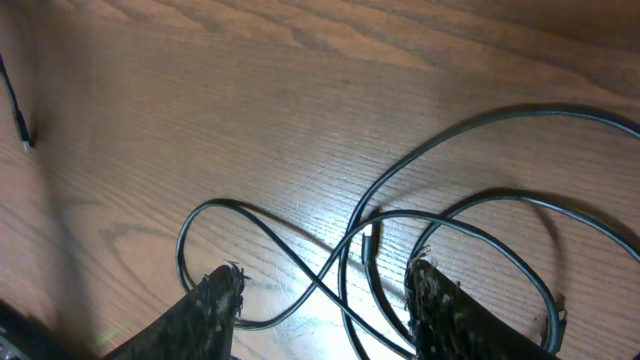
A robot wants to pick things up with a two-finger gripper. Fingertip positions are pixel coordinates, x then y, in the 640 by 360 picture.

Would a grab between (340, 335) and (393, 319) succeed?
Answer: No

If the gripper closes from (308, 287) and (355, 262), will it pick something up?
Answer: Yes

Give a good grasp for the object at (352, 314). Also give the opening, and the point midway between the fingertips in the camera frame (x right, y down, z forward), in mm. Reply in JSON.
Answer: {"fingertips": [[312, 311], [373, 287]], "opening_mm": 53, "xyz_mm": [18, 88, 234]}

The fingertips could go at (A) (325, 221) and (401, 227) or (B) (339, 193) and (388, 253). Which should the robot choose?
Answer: B

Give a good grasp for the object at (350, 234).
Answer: [[346, 210], [370, 247]]

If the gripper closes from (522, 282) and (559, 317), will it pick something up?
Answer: No

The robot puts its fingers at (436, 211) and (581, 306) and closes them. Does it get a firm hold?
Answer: No

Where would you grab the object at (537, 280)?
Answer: [[494, 272], [539, 241]]

